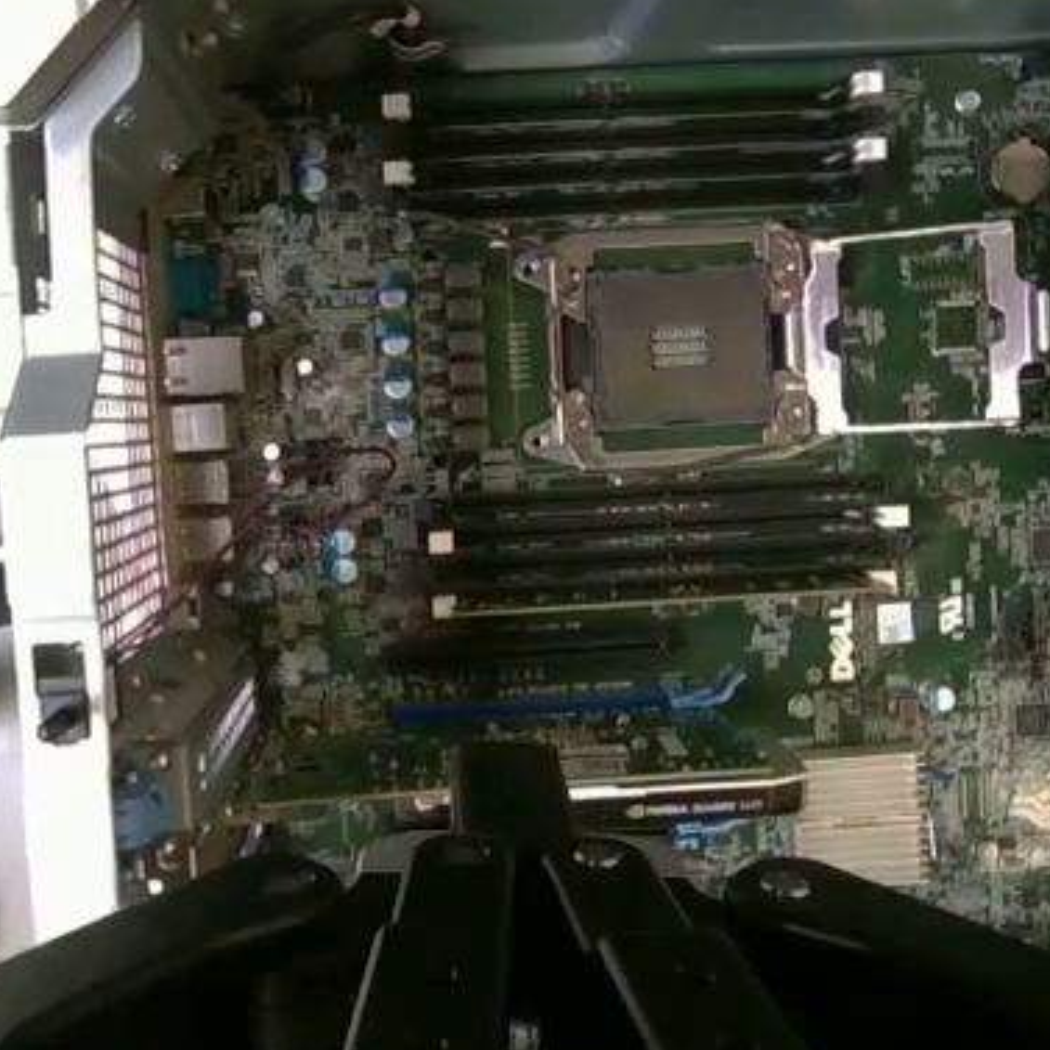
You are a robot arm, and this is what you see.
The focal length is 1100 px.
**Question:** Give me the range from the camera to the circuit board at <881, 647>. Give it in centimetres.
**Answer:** approximately 36.2 cm

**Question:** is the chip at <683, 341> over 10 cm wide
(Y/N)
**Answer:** N

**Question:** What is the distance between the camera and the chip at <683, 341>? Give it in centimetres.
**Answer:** approximately 35.5 cm

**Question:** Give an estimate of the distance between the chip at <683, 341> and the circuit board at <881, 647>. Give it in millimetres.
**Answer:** approximately 121 mm

